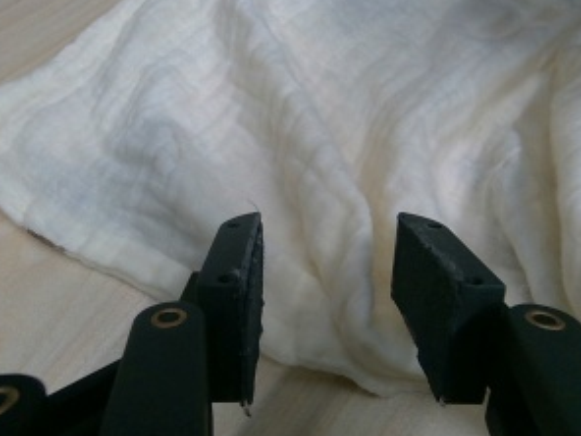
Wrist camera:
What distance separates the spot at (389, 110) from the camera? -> It's about 0.161 m away.
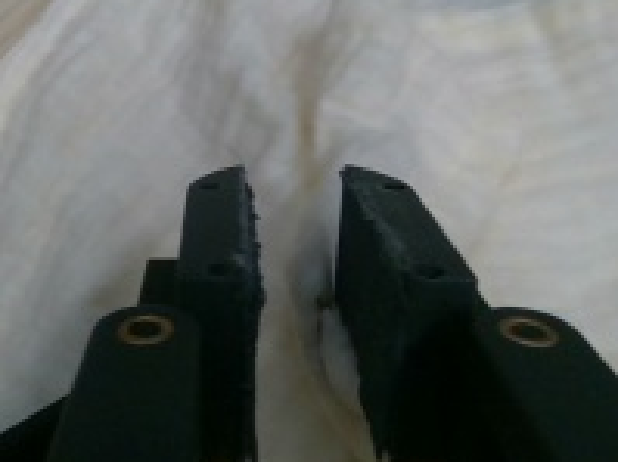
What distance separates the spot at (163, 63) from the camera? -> It's about 0.157 m away.
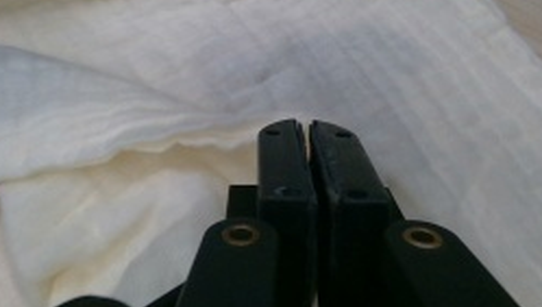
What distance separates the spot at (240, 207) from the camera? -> It's about 0.085 m away.
